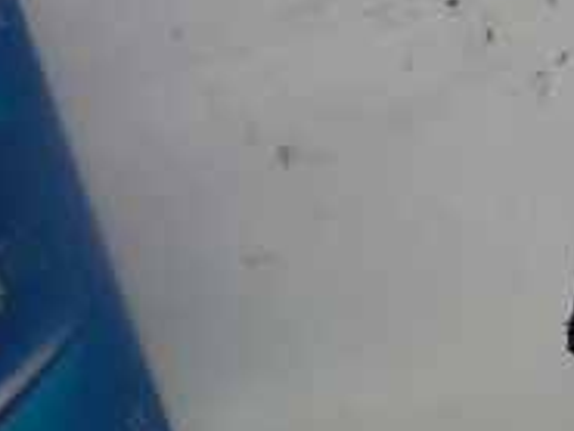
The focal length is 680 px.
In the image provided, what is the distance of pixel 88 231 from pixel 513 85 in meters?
0.156

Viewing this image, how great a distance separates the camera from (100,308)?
0.227m

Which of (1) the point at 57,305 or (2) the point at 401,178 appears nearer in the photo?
(1) the point at 57,305

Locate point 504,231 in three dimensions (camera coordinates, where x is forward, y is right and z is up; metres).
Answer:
(0.253, 0.076, -0.005)

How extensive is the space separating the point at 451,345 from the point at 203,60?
0.140 meters

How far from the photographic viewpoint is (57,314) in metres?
0.190

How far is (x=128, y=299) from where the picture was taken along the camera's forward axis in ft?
0.840

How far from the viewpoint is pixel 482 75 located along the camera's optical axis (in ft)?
0.783

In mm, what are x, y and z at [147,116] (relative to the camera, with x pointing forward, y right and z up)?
(239, -51, 36)

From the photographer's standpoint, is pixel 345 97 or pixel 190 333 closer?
pixel 345 97

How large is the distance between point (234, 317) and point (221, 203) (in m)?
0.045

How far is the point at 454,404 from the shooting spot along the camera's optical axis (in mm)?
270

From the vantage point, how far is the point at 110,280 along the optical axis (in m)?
0.244

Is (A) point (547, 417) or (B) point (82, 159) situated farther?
(A) point (547, 417)

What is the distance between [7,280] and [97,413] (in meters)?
0.058

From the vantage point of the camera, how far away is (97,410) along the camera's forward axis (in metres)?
0.201

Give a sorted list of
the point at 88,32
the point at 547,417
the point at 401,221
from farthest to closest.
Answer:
the point at 547,417
the point at 401,221
the point at 88,32

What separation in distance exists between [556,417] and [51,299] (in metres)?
0.194

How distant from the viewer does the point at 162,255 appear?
0.252 m

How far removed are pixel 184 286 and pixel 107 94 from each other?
78mm

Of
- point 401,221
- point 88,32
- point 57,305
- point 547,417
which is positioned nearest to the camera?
point 57,305

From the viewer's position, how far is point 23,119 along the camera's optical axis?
203 mm

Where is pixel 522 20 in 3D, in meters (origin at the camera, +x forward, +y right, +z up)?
(0.234, 0.078, 0.066)
